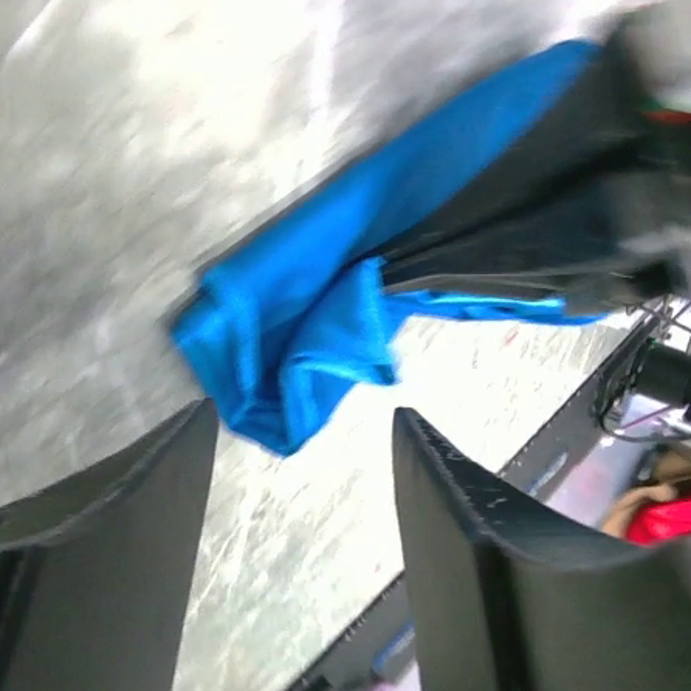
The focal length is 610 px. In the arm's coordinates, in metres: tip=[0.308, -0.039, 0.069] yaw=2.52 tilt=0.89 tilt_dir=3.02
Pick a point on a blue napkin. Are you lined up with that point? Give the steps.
Blue napkin: pixel (292, 321)
Spot straight below the gripper: (150, 333)
Gap right in the image ≈ 0.047 m
Gap up in the image ≈ -0.008 m
Image right, in the arm's axes = (cos(yaw), sin(yaw)) = (cos(2.52), sin(2.52)) = (-0.813, 0.582)
Image up, in the arm's axes = (-sin(yaw), cos(yaw)) = (-0.582, -0.813)
Move = gap right × image right + gap up × image up = 0.047 × (-0.813, 0.582) + (-0.008) × (-0.582, -0.813) = (-0.034, 0.034) m
New position = tip + move = (0.308, -0.039) + (-0.034, 0.034) = (0.274, -0.005) m
Length of the move = √((-0.034)² + 0.034²) = 0.048 m
Lined up (within 0.02 m)? 0.048 ≥ 0.02, so no
